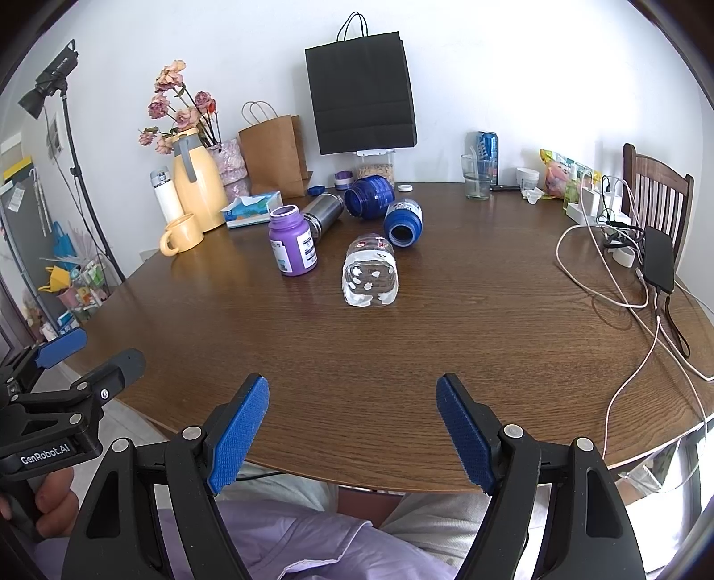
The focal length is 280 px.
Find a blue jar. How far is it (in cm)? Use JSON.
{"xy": [368, 200], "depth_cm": 50.4}
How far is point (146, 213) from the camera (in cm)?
103.5
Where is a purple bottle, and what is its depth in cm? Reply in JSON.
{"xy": [288, 230], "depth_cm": 37.3}
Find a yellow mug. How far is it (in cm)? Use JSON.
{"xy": [184, 232], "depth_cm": 58.7}
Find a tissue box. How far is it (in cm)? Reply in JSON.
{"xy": [246, 210], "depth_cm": 61.6}
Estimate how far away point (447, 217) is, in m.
0.524
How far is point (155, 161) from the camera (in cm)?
84.9
